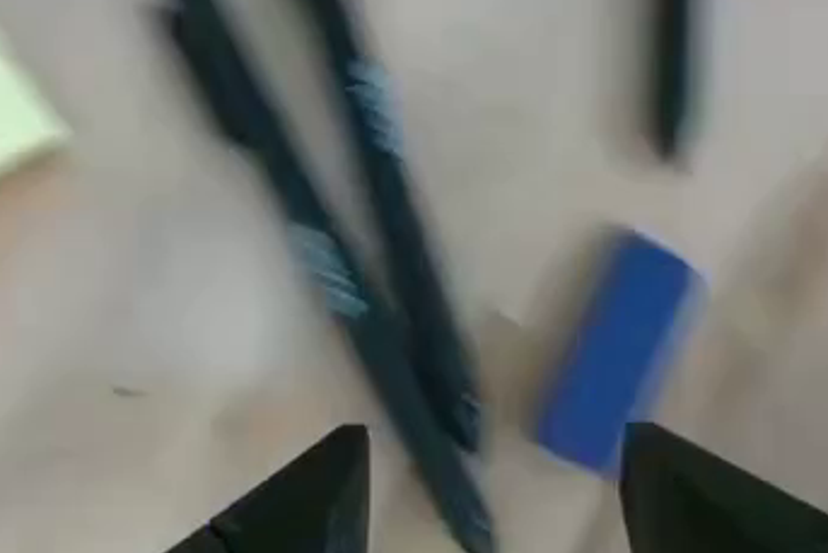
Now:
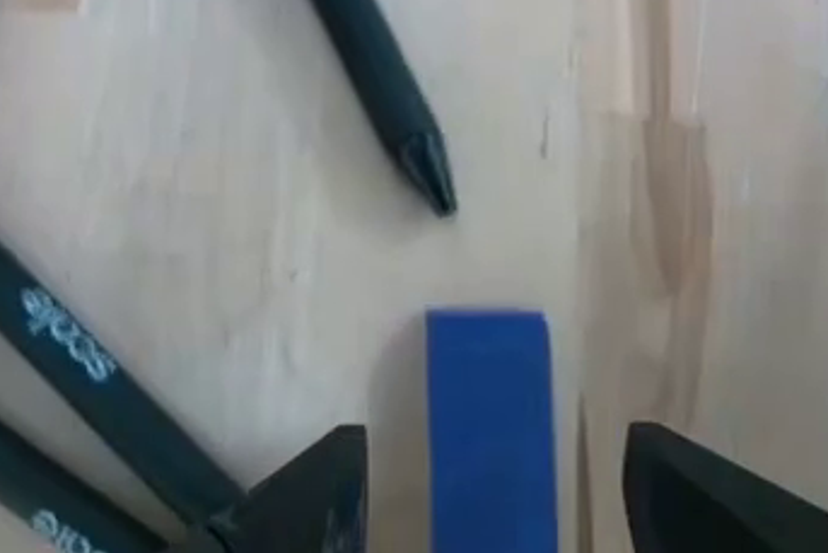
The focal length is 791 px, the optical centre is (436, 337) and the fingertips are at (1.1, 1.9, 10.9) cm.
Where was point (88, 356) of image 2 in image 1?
[381, 127]
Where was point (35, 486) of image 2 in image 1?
[308, 212]
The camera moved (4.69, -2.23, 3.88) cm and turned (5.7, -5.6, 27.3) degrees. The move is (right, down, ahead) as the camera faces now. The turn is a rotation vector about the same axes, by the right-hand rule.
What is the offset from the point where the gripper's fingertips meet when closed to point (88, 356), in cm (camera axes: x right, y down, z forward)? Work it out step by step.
Same point in image 1: (381, 127)
Lens distortion: small
With the camera's turn undone = (381, 127) rotated by (-5.7, 5.6, -27.3) degrees = (386, 237)
Parallax in x = 386 − 88 = 298 px
Pixels from centre = 386 − 436 = -50 px
Depth = (focal length × move right − pixels from centre × move ahead) / parallax = (791 × 4.69 − (-50) × 3.88) / 298 = (3709.79 − (-194)) / 298 = 3903.79 / 298 = 13.1 cm
Right of the camera = (x − centre x) × depth / focal length = (88 − 436) × 13.1 / 791 = -5.8 cm
Down from the camera = (y − centre y) × depth / focal length = (356 − 337) × 13.1 / 791 = 0.3 cm
Offset = (right, down, depth) − fingertips = (-5.8, 0.3, 13.1) − (1.1, 1.9, 10.9) = (-6.9, -1.6, 2.2) cm
Between the fingers? no
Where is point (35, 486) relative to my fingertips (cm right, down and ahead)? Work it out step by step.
Same point in image 1: (308, 212)
Lens distortion: small
With the camera's turn undone = (308, 212) rotated by (-5.7, 5.6, -27.3) degrees = (360, 343)
Parallax in x = 360 − 35 = 325 px
Pixels from centre = 360 − 436 = -76 px
Depth = (focal length × move right − pixels from centre × move ahead) / parallax = (791 × 4.69 − (-76) × 3.88) / 325 = (3709.79 − (-294.88)) / 325 = 4004.67 / 325 = 12.3 cm
Right of the camera = (x − centre x) × depth / focal length = (35 − 436) × 12.3 / 791 = -6.2 cm
Down from the camera = (y − centre y) × depth / focal length = (486 − 337) × 12.3 / 791 = 2.3 cm
Offset = (right, down, depth) − fingertips = (-6.2, 2.3, 12.3) − (1.1, 1.9, 10.9) = (-7.3, 0.4, 1.4) cm
Between the fingers? no
